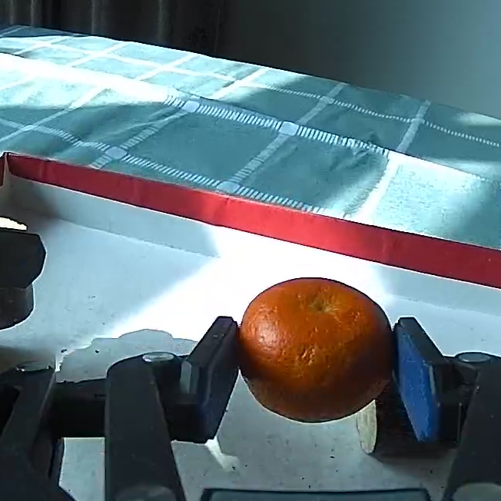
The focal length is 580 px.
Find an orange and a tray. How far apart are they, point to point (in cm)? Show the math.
Orange: at (314, 337), depth ≈ 12.7 cm
Tray: at (144, 264), depth ≈ 27.8 cm
Offset across the image ≈ 8.6 cm
Depth offset = 27.8 − 12.7 = 15.1 cm
Distance = √(offset across the image² + depth offset²) = √(8.6² + 15.1²) = 17.4 cm
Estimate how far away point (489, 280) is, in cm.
27.2
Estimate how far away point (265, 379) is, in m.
0.13
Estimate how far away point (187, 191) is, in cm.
28.7
